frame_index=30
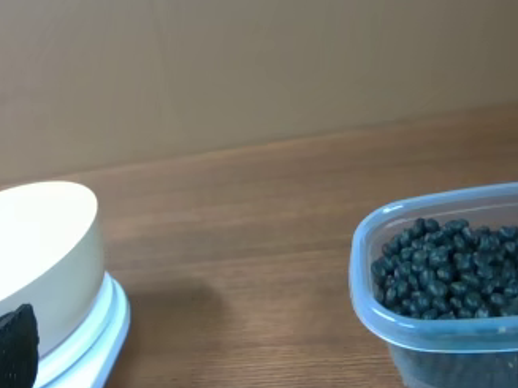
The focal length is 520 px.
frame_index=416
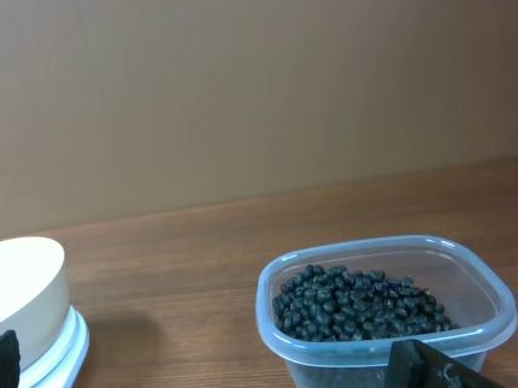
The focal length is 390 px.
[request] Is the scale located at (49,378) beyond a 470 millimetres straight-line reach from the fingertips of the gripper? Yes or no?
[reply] No
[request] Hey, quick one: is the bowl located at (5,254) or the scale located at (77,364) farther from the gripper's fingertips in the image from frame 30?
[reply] The bowl
